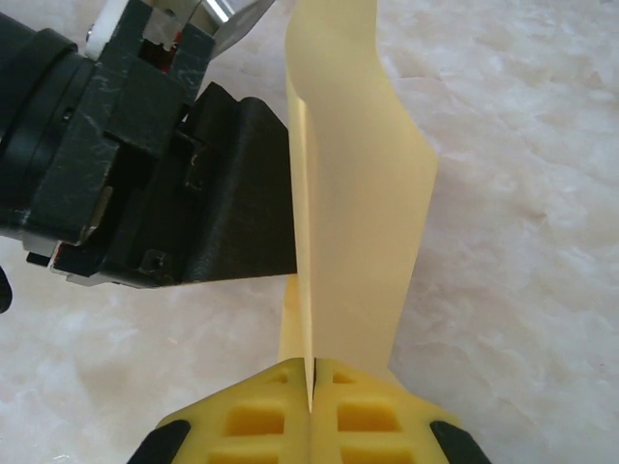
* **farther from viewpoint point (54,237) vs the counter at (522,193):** counter at (522,193)
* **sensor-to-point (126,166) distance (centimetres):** 9.4
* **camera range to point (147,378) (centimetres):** 19.2
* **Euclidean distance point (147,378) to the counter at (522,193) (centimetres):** 24.6
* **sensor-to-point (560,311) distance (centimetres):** 20.7
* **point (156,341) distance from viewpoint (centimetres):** 20.0
